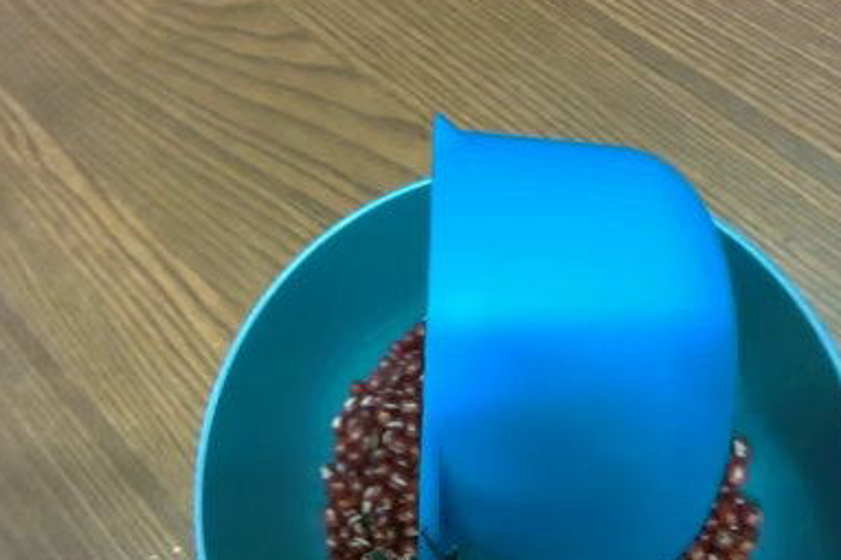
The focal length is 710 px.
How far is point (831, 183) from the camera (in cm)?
28.1
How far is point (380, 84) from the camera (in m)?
0.329
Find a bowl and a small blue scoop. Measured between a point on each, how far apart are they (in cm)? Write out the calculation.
Bowl: at (343, 304), depth ≈ 22.4 cm
Small blue scoop: at (582, 317), depth ≈ 9.8 cm
Offset in the image plane ≈ 5.1 cm
Depth offset = 22.4 - 9.8 = 12.6 cm
Distance = √(offset in the image plane² + depth offset²) = √(5.1² + 12.6²) = 13.6 cm
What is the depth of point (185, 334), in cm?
31.7
